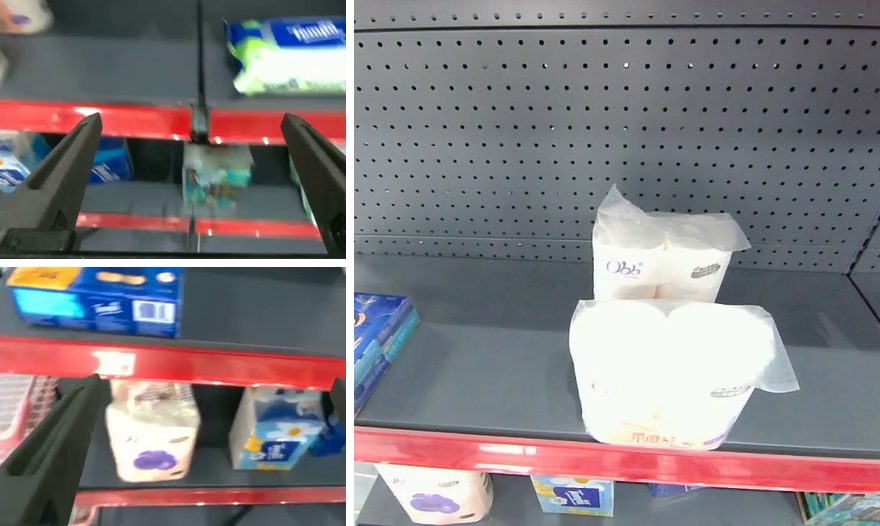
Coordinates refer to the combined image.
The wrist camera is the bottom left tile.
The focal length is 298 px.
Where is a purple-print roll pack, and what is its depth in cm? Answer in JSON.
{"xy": [151, 435], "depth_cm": 52.8}
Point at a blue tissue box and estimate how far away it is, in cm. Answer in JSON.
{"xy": [278, 431], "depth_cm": 55.8}
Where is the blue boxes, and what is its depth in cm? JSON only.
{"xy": [102, 271], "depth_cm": 28.9}
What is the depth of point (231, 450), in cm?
69.4
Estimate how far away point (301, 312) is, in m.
0.378
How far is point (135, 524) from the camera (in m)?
0.962
